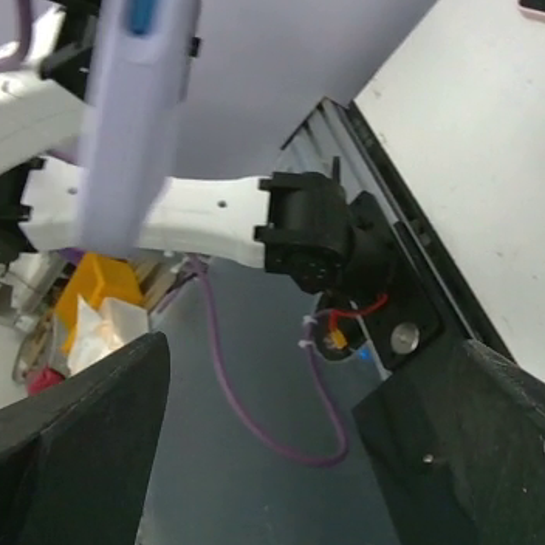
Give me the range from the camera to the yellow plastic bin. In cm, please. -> 97.2
